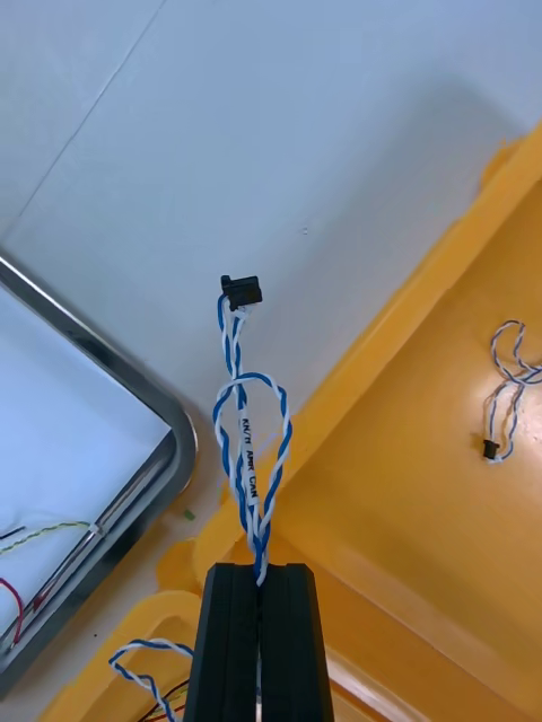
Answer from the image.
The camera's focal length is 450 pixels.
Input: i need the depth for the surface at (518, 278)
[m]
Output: Approx. 0.261 m.
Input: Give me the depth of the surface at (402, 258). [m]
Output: Approx. 0.263 m.
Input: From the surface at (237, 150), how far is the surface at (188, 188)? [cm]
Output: Approx. 3.6 cm.
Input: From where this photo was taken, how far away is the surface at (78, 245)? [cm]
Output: Approx. 26.4 cm.
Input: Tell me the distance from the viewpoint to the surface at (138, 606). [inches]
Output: Approx. 8.8 in.
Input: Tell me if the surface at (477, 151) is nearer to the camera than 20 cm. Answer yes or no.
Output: No.
